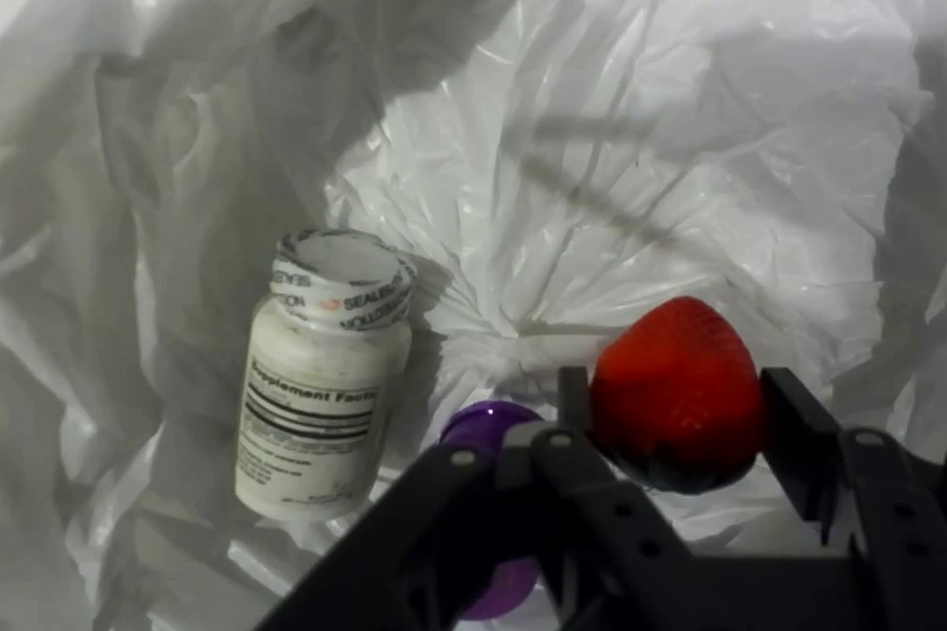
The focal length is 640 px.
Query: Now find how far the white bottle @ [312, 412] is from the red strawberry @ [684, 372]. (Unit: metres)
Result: 0.104 m
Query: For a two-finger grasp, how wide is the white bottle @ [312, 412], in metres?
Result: 0.043 m
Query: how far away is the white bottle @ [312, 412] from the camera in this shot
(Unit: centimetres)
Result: 18.1 cm
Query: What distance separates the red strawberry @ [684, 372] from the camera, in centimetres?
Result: 15.3 cm
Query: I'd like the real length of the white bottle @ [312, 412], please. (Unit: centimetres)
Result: 9.1 cm
